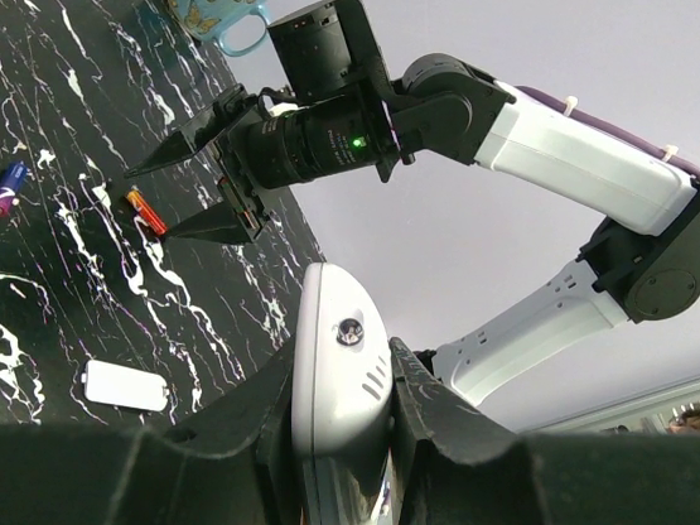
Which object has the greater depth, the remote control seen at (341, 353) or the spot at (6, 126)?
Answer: the spot at (6, 126)
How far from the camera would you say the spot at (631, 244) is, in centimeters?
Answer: approx. 43.6 cm
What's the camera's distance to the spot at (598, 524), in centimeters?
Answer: approx. 3.0 cm
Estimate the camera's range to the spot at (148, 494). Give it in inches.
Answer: approx. 1.5 in
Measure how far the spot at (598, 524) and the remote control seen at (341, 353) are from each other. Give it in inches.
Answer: approx. 2.5 in
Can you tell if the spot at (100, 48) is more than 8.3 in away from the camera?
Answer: yes
